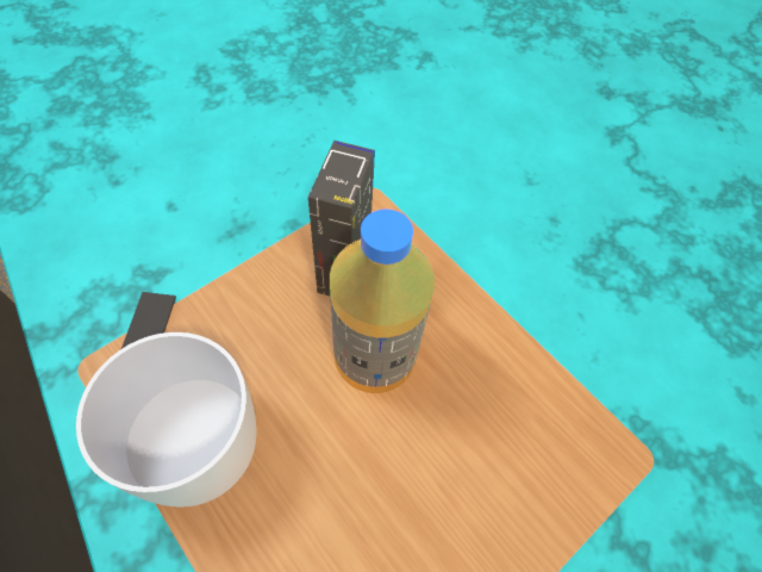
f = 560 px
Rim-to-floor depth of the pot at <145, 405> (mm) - 73 millimetres
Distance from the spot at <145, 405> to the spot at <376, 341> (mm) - 197 millimetres
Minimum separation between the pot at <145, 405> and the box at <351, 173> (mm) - 105 millimetres
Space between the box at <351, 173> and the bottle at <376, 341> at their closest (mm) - 19 millimetres
